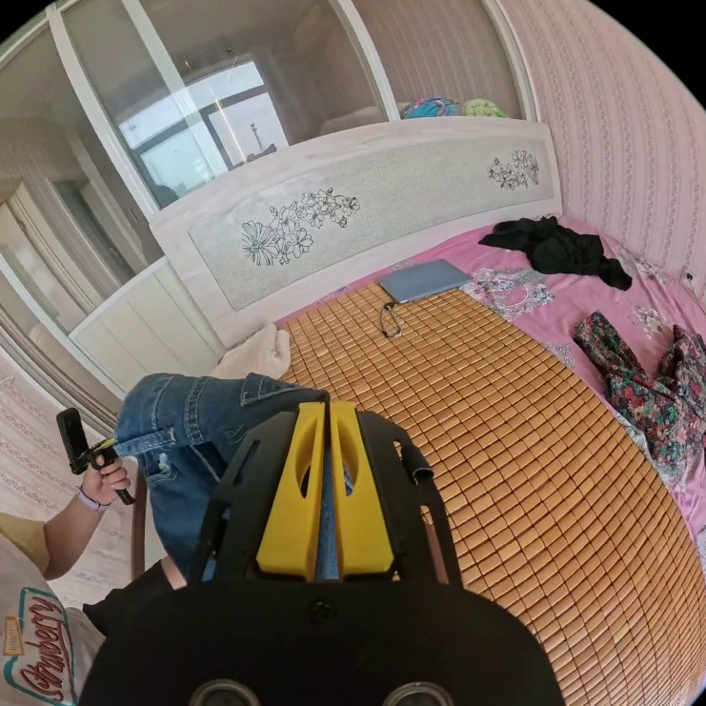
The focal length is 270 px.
Work out how far the spot at (110, 378) is from the camera's viewpoint. Give it in millimeters.
Answer:
Around 947 millimetres.
Estimate how far from the lens the spot at (207, 219) is. Give it in millimeters.
Answer:
Around 737 millimetres.
Is the spot at (348, 605) or the spot at (120, 323) the nearer one?
Answer:
The spot at (348, 605).
How do the spot at (353, 388) and the spot at (120, 353) compare, which is closer to the camera?
Answer:
The spot at (353, 388).
What distance is the spot at (163, 255) from the camera at, in millimeters?
Answer:
Around 823 millimetres.
How far apart are the spot at (353, 388) and the spot at (207, 219) in real space, point to point, in millimeters?
Answer:
Around 704 millimetres.
